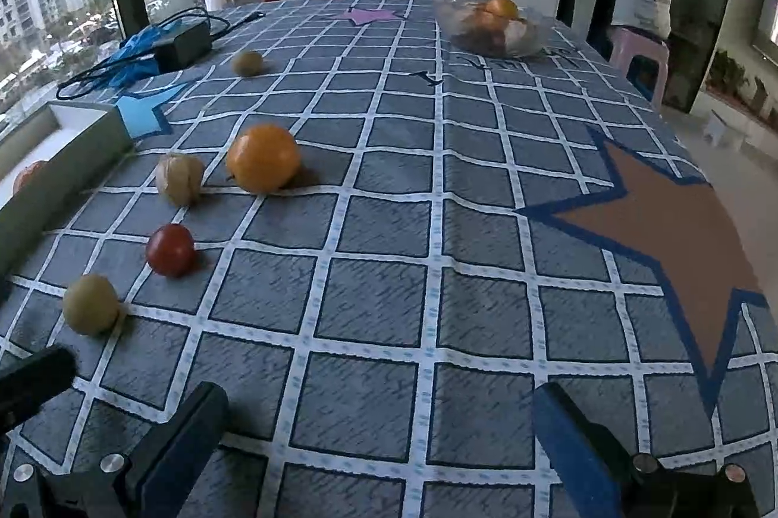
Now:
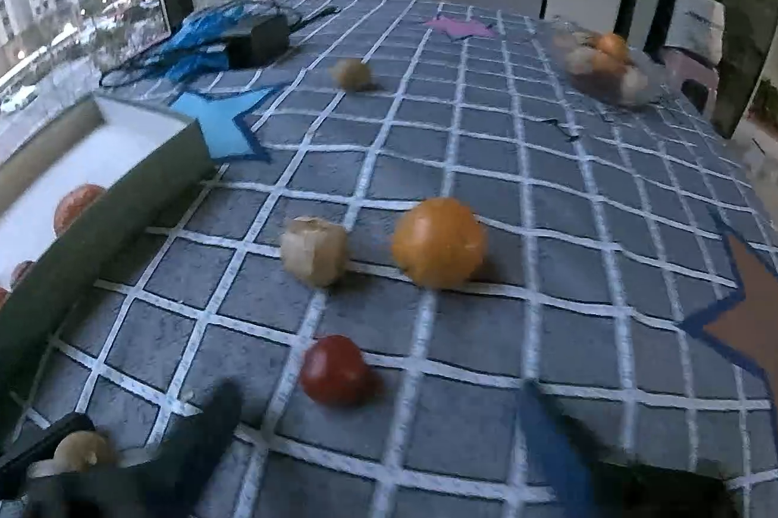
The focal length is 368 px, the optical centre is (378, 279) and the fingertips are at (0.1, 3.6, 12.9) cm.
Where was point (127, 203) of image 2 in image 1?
[65, 170]
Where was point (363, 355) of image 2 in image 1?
[197, 241]
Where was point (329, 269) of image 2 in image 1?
[182, 187]
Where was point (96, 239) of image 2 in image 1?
[42, 199]
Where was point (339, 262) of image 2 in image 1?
[190, 182]
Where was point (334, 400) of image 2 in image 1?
[168, 270]
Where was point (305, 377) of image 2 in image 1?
[148, 255]
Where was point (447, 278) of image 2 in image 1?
[265, 182]
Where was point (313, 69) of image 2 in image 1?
[223, 64]
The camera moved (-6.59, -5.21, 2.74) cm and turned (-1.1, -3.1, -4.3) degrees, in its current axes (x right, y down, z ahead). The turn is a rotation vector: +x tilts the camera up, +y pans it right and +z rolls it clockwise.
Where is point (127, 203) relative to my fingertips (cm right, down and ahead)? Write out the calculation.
In image 1: (65, 170)
Lens distortion: too large to triangulate
Depth ≈ 15.1 cm
Right of the camera ≈ -12.6 cm
Down from the camera ≈ -3.8 cm
From the fingertips = (right, down, depth) − fingertips = (-12.6, -3.8, 15.1) − (0.1, 3.6, 12.9) = (-12.7, -7.4, 2.2) cm
Between the fingers? no
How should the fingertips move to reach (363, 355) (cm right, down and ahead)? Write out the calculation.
In image 1: (197, 241)
Lens distortion: too large to triangulate
Depth ≈ 12.9 cm
Right of the camera = (x − centre x) × depth / focal length = (363 − 378) × 12.9 / 368 = -0.5 cm
Down from the camera = (y − centre y) × depth / focal length = (355 − 279) × 12.9 / 368 = 2.7 cm
From the fingertips = (right, down, depth) − fingertips = (-0.5, 2.7, 12.9) − (0.1, 3.6, 12.9) = (-0.6, -0.9, 0.0) cm
Between the fingers? yes
